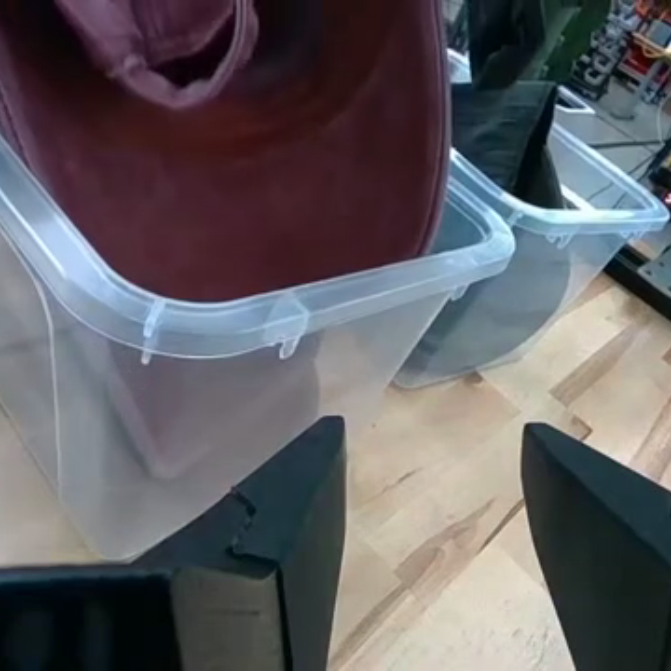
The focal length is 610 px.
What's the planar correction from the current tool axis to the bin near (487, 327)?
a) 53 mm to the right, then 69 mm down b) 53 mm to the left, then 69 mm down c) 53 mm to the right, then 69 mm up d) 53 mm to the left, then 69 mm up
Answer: a
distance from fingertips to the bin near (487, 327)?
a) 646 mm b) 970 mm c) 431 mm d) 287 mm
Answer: d
